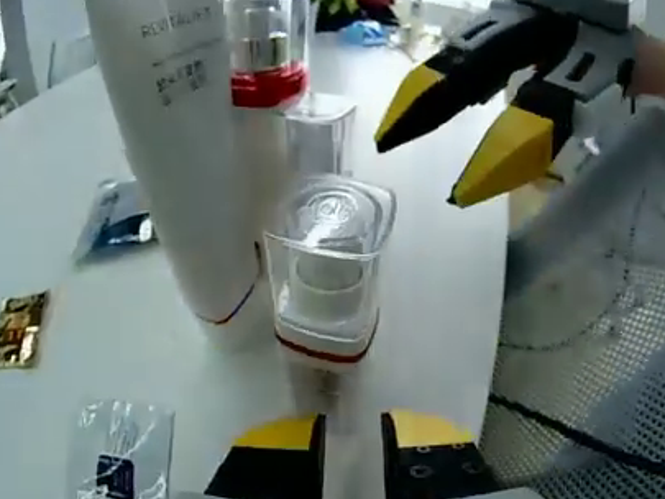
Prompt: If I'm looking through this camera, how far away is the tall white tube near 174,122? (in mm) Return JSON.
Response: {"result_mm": 91}

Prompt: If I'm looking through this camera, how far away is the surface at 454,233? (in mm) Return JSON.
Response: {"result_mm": 255}

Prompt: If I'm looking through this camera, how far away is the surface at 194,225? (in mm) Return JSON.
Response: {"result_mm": 116}

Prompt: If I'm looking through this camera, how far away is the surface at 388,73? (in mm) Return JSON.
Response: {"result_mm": 586}

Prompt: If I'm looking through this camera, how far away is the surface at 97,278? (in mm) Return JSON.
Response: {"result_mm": 207}

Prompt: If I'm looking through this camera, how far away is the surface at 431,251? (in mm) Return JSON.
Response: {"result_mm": 239}

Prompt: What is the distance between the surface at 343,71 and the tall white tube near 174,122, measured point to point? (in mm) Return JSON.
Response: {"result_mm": 567}

